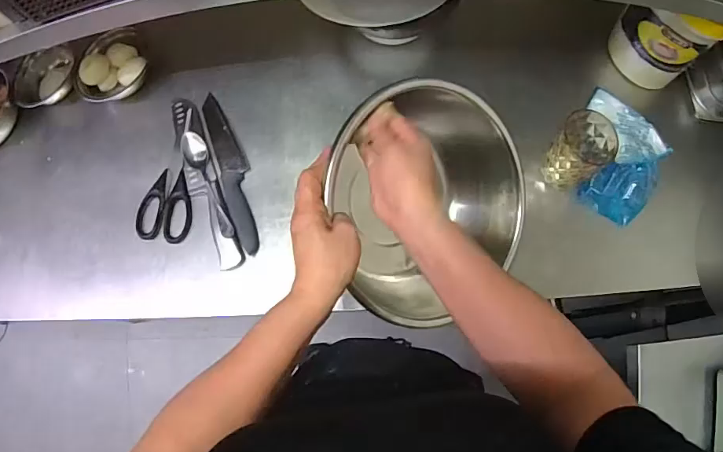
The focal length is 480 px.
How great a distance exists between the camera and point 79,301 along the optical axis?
657mm

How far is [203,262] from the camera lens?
66.2 centimetres

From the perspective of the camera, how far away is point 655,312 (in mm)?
608

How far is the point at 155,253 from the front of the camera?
66.4cm

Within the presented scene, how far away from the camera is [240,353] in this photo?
393 millimetres

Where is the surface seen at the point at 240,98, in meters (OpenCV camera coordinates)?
(-0.188, -0.202, 0.724)

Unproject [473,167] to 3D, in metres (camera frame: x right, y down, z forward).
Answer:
(0.177, -0.094, 0.752)

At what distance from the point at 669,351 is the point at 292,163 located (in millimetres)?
623

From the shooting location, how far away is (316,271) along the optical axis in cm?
42.0

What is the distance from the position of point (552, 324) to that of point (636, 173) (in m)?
0.393

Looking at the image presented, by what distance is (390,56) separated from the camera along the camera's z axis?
0.736 m

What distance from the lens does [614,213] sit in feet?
2.180

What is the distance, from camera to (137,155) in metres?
0.698

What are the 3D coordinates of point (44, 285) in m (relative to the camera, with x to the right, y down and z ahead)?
(-0.515, 0.086, 0.659)

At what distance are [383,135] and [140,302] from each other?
0.440 metres
